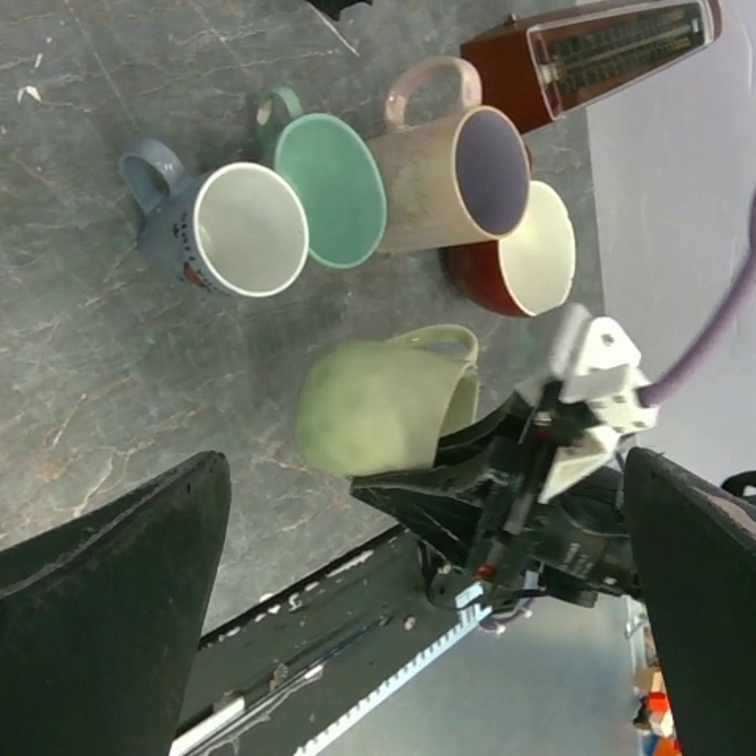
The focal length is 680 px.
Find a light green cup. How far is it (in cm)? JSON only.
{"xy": [312, 148], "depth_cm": 44.4}
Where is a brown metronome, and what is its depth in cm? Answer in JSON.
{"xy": [553, 59], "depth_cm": 57.5}
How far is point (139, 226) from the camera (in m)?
0.396
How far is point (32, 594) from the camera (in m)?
0.076
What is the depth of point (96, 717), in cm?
8.9
